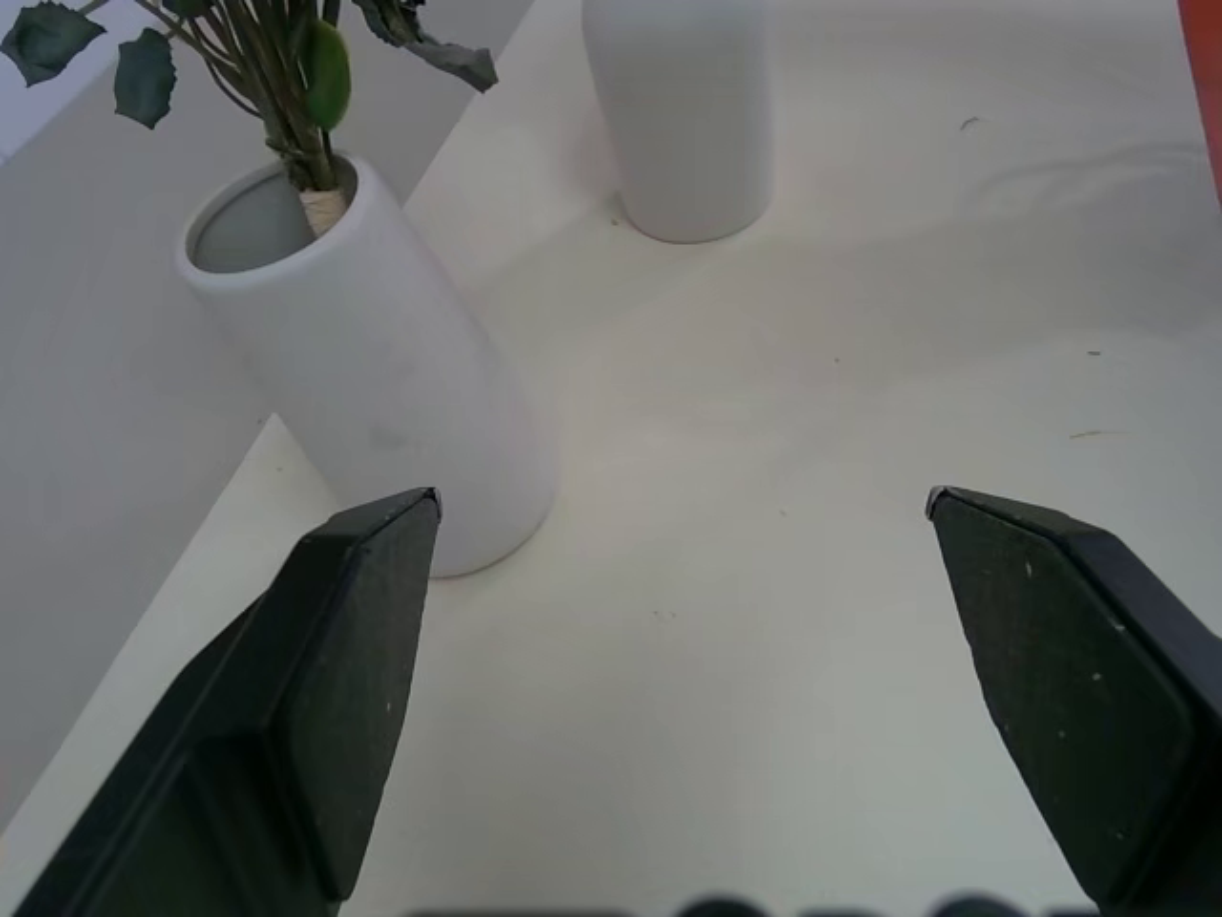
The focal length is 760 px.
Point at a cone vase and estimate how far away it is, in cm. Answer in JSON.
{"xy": [373, 365], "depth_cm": 21.0}
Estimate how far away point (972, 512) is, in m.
0.09
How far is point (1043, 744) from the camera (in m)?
0.08
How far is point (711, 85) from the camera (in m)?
0.30
